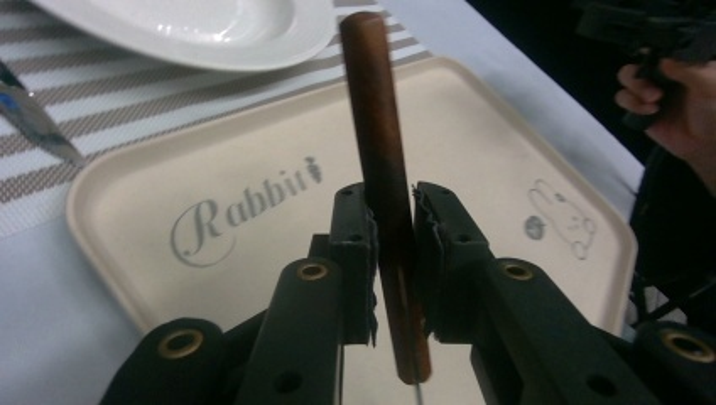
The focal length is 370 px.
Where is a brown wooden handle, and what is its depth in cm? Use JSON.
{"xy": [367, 53], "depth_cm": 8.0}
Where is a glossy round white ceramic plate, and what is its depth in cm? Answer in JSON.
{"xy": [245, 36], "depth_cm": 26.6}
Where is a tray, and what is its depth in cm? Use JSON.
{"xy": [200, 206], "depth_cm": 18.3}
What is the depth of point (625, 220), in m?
0.37
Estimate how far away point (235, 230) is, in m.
0.18
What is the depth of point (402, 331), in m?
0.10
